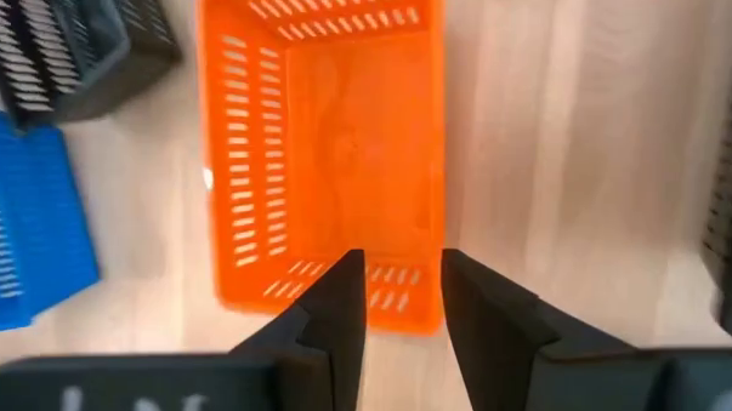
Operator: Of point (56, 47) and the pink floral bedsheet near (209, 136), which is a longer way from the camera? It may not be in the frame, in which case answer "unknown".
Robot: unknown
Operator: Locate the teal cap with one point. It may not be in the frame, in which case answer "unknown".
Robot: unknown
Operator: camera to point (339, 314) distance pls
Robot: 7.0cm
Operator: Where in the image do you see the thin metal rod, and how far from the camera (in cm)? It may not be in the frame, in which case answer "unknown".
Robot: unknown
Operator: Point (30, 218) closer than point (251, 52)?
Robot: nope
